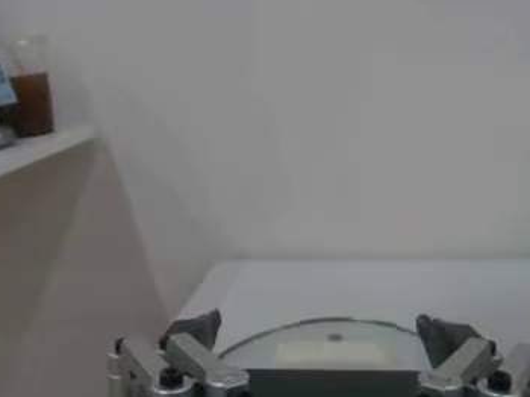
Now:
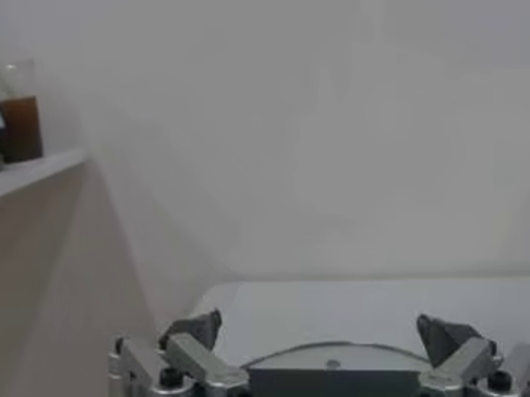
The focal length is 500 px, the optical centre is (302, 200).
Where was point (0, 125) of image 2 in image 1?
[13, 100]
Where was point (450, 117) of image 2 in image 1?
[455, 102]
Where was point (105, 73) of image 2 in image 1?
[115, 51]
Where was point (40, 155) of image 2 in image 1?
[51, 130]
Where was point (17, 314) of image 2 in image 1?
[26, 287]
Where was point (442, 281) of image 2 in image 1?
[443, 262]
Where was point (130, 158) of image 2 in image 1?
[140, 136]
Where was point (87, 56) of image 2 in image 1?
[98, 34]
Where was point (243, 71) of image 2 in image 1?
[252, 52]
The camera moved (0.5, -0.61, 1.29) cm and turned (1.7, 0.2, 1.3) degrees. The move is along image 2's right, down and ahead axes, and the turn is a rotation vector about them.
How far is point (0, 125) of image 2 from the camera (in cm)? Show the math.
In image 1: (13, 100)
Lens distortion: small
Corrected for the turn = (13, 100) rotated by (-1.7, -0.2, -1.3) degrees = (10, 122)
Parallax in x = 10 - 0 = 10 px
Pixels from centre = 10 - 302 = -292 px
Depth = (focal length * move right - pixels from centre * move ahead) / parallax = (500 * 0.5 - (-292) * 1.29) / 10 = (250 - (-376.68)) / 10 = 626.68 / 10 = 62.7 cm
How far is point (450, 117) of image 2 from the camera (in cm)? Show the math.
In image 1: (455, 102)
Lens distortion: small
Corrected for the turn = (455, 102) rotated by (-1.7, -0.2, -1.3) degrees = (450, 114)
Parallax in y = 114 - 117 = -3 px, too small to triangulate
Estimated depth: about 59.3 cm
